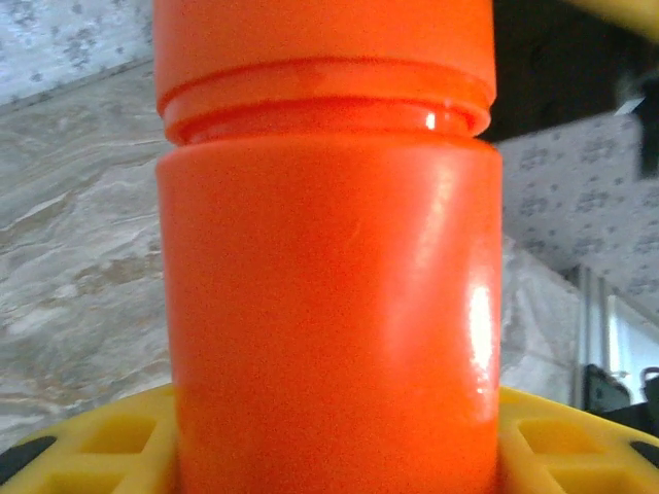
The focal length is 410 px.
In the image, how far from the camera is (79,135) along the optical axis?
43.9cm

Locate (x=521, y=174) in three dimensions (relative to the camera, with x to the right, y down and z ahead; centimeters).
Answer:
(30.9, -12.1, 66.4)

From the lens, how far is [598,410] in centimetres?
51.1

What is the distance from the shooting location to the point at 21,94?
43.7 centimetres

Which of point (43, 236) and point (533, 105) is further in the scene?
point (43, 236)

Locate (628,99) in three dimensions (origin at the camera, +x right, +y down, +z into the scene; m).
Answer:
(0.072, -0.036, 0.097)

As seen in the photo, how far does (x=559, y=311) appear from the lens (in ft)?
1.986

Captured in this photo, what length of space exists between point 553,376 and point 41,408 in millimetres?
552

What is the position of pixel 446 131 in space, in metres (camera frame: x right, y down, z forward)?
(0.015, -0.015, 0.053)

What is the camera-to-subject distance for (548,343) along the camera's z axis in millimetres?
555

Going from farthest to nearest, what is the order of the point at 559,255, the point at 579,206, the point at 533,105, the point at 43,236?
the point at 559,255
the point at 579,206
the point at 43,236
the point at 533,105

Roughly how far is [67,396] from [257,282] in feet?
1.101

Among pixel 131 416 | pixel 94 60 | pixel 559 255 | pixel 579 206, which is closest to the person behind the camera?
pixel 131 416

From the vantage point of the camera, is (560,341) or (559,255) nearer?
(560,341)

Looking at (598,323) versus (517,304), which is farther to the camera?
(598,323)

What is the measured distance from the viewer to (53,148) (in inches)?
16.36

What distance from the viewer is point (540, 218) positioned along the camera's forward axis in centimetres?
69.4

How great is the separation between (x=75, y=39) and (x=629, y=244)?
32.91 inches

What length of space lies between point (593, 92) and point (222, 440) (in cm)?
11.3

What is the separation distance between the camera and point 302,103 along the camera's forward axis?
48mm

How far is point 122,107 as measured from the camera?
0.486 metres

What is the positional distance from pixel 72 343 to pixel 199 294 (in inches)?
13.39
